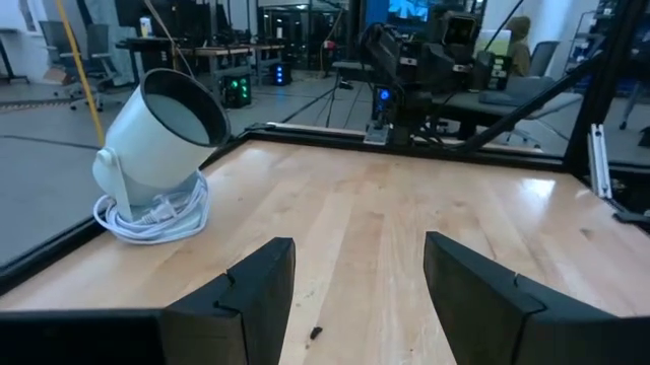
Guess how far point column 80, row 171 is from the lens. Roughly is fine. 8 feet.
Not the pixel distance, the real one: how far is point column 517, row 246 from point column 304, row 43? Roughly is fine. 17 feet.
What's the range from the camera to point column 304, row 43? Roughly is fine. 16 feet.
